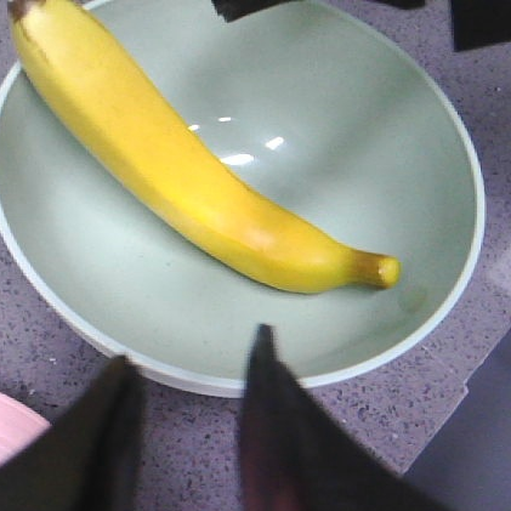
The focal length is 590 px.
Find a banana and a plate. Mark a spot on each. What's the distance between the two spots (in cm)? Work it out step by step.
Banana: pixel (78, 67), depth ≈ 23.2 cm
Plate: pixel (316, 108), depth ≈ 30.1 cm
Offset across the image ≈ 10.6 cm
Depth offset = 30.1 − 23.2 = 6.9 cm
Distance = √(offset across the image² + depth offset²) = √(10.6² + 6.9²) = 12.6 cm
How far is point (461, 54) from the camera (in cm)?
42.6
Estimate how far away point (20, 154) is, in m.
0.250
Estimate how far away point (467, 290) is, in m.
0.332
